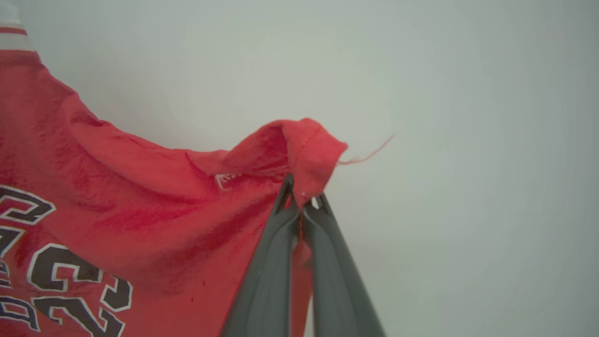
| viewer distance to the surface at (437, 193) | 32.5 cm |
| viewer distance to the surface at (515, 38) | 27.4 cm |
| viewer distance to the surface at (480, 119) | 30.1 cm |
| viewer distance to the surface at (533, 149) | 29.9 cm |
| viewer distance to the surface at (414, 94) | 30.7 cm |
